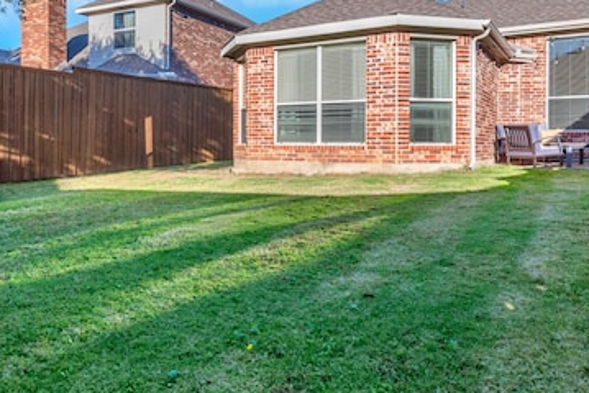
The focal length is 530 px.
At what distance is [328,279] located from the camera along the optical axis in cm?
339

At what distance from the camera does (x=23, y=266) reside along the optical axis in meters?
3.61

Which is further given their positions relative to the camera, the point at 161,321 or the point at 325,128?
the point at 325,128

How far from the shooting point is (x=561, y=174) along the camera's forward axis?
358 inches

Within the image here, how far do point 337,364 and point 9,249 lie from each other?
10.0ft

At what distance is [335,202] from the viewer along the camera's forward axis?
6.32 metres

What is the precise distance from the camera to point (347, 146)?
32.2ft

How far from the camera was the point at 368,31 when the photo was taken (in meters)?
9.37

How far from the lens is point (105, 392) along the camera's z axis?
1.99 m

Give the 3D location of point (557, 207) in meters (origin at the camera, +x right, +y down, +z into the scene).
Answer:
(2.69, 0.09, 5.80)

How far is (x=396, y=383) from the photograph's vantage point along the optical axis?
215 cm

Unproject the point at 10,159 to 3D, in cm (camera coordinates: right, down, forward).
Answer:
(-520, -67, 918)

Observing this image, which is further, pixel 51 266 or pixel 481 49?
pixel 481 49

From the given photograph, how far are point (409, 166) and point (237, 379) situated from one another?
25.7 feet

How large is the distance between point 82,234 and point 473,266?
3185 millimetres

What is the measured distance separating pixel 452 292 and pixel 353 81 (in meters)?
7.06

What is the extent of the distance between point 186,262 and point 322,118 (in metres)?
6.73

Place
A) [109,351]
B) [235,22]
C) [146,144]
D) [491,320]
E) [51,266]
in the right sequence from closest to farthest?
[109,351], [491,320], [51,266], [146,144], [235,22]

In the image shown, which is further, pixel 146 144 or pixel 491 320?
pixel 146 144

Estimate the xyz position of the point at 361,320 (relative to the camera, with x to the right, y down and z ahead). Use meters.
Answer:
(0.32, 0.61, 2.74)

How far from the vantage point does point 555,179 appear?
8.35 meters

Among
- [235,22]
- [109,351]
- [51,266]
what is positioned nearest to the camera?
[109,351]

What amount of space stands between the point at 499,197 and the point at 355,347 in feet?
15.6
